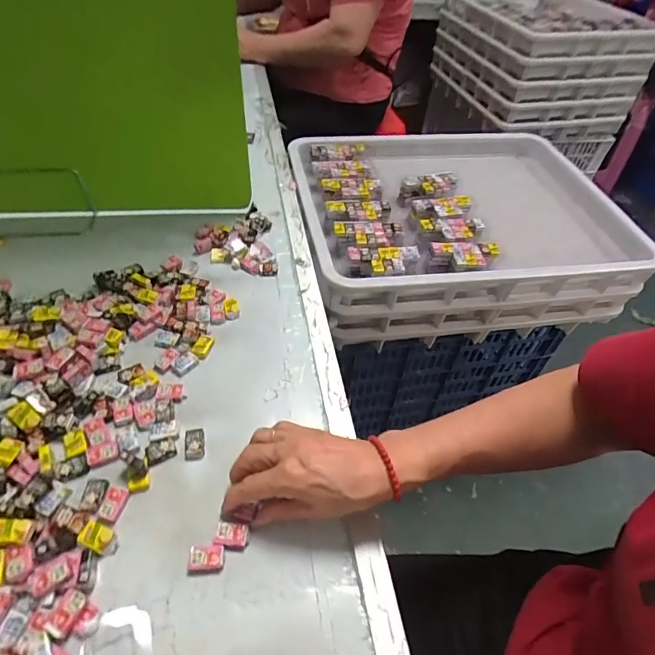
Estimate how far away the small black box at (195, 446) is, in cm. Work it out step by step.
Endpoints: (194, 428), (194, 461)
Physical size ≈ 3.0 cm
Size in the image = 461 - 428 = 33 px
Focal length ≈ 420 px
Depth = focal length · physical size / size in the image = 420 · 3.0 / 33 = 38.2 cm
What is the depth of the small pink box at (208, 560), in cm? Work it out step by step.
Endpoints: (188, 559), (224, 559)
Physical size ≈ 2.9 cm
Size in the image = 224 - 188 = 36 px
Depth = focal length · physical size / size in the image = 420 · 2.9 / 36 = 33.8 cm
